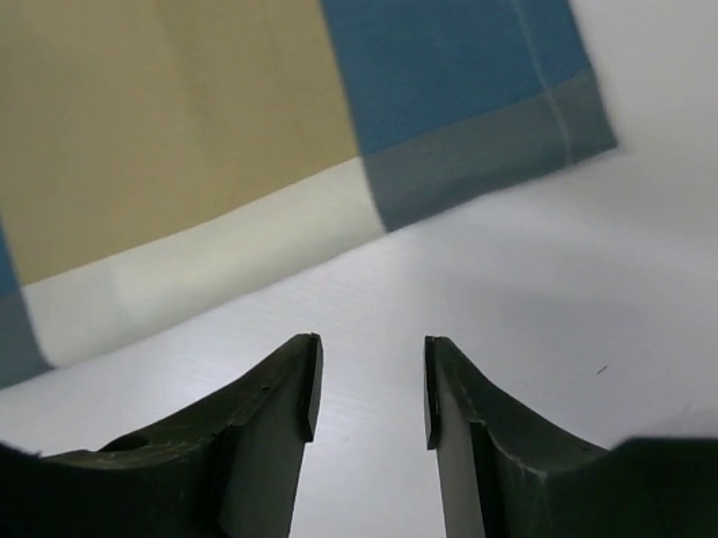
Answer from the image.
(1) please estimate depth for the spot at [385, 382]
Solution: approx. 0.279 meters
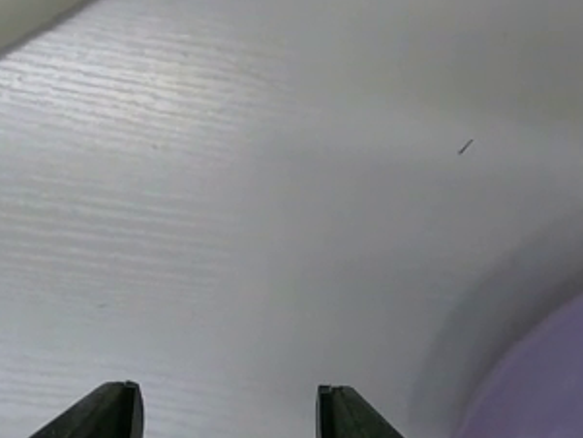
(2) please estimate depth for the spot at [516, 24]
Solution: approx. 0.256 meters
